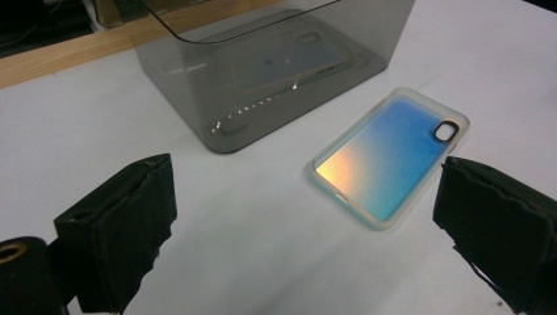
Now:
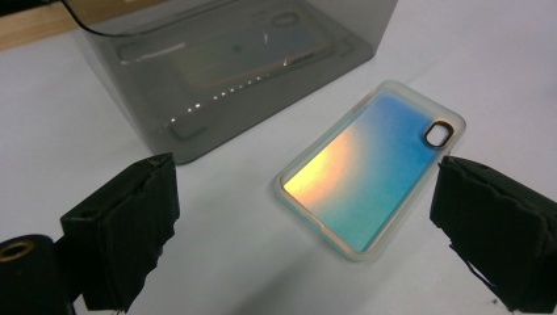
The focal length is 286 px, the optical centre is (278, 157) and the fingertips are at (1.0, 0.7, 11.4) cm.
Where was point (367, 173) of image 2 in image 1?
[384, 162]
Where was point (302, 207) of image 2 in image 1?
[332, 186]
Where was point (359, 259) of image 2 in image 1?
[381, 227]
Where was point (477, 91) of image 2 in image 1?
[480, 96]
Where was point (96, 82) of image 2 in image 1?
[153, 88]
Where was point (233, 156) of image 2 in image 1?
[270, 147]
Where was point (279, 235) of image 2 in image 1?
[313, 208]
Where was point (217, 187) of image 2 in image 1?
[258, 171]
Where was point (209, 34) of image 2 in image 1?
[245, 51]
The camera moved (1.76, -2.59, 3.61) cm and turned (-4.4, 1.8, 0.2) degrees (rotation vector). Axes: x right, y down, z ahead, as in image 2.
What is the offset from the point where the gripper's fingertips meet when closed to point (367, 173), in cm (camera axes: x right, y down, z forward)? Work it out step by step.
Match in image 1: (384, 162)
Lens distortion: small
Without the rotation = (384, 162) rotated by (4.4, -1.8, -0.2) degrees = (374, 140)
Parallax in y = 140 - 173 = -33 px
Pixels from centre = 140 - 157 = -17 px
Depth = (focal length × move down - pixels from centre × move ahead) / parallax = (286 × (-2.59) - (-17) × 3.61) / (-33) = (-740.74 - (-61.37)) / (-33) = -679.37 / (-33) = 20.6 cm
Right of the camera = (x - centre x) × depth / focal length = (367 - 278) × 20.6 / 286 = 6.4 cm
Down from the camera = (y - centre y) × depth / focal length = (173 - 157) × 20.6 / 286 = 1.2 cm
Offset = (right, down, depth) - fingertips = (6.4, 1.2, 20.6) - (1.0, 0.7, 11.4) = (5.4, 0.5, 9.2) cm
Would the fingertips close on that exact spot? no
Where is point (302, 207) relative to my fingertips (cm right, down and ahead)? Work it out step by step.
Match in image 1: (332, 186)
Lens distortion: small
Without the rotation = (332, 186) rotated by (4.4, -1.8, -0.2) degrees = (323, 164)
Parallax in y = 164 - 207 = -43 px
Pixels from centre = 164 - 157 = 7 px
Depth = (focal length × move down - pixels from centre × move ahead) / parallax = (286 × (-2.59) - 7 × 3.61) / (-43) = (-740.74 - 25.27) / (-43) = -766.01 / (-43) = 17.8 cm
Right of the camera = (x - centre x) × depth / focal length = (302 - 278) × 17.8 / 286 = 1.5 cm
Down from the camera = (y - centre y) × depth / focal length = (207 - 157) × 17.8 / 286 = 3.1 cm
Offset = (right, down, depth) - fingertips = (1.5, 3.1, 17.8) - (1.0, 0.7, 11.4) = (0.5, 2.4, 6.4) cm
Would the fingertips close on that exact spot? no
